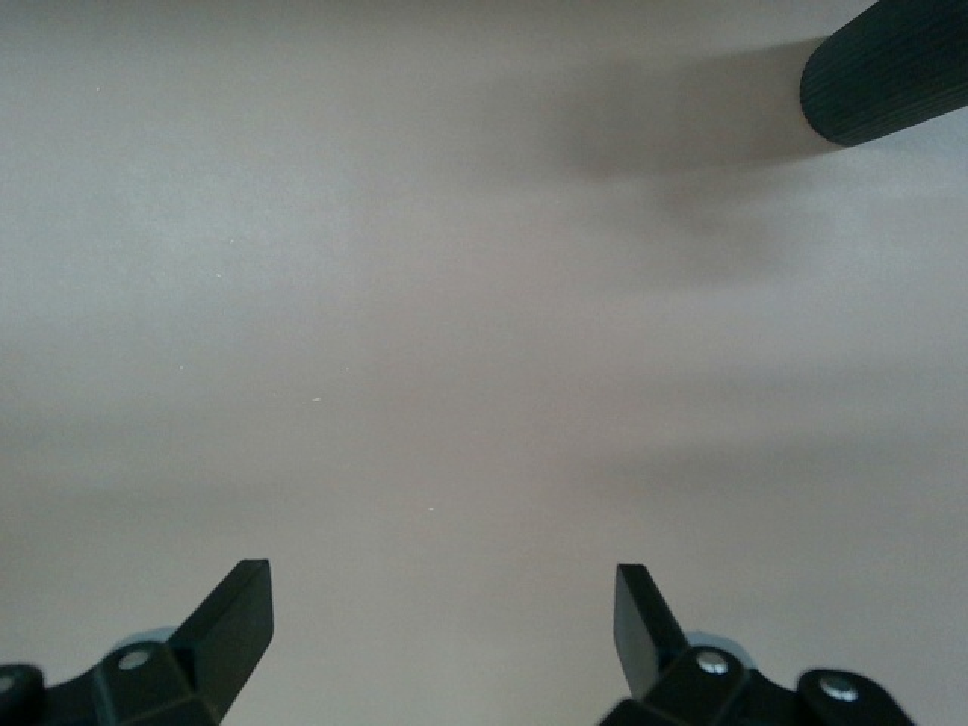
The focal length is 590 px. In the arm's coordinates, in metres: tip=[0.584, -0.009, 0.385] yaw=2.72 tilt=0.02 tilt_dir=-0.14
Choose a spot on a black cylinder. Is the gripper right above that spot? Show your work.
Black cylinder: pixel (893, 71)
Going straight down, the gripper lands at: (481, 378)
Error right in the picture ≈ 0.279 m
Error up in the picture ≈ 0.223 m
Picture right, in the arm's axes = (cos(yaw), sin(yaw)) = (cos(2.72), sin(2.72)) = (-0.912, 0.409)
Picture up, in the arm's axes = (-sin(yaw), cos(yaw)) = (-0.409, -0.912)
Move = error right × picture right + error up × picture up = 0.279 × (-0.912, 0.409) + 0.223 × (-0.409, -0.912) = (-0.346, -0.089) m
New position = tip + move = (0.584, -0.009) + (-0.346, -0.089) = (0.238, -0.098) m
Length of the move = √((-0.346)² + (-0.089)²) = 0.357 m
Lined up (within 0.02 m)? 0.357 ≥ 0.02, so no
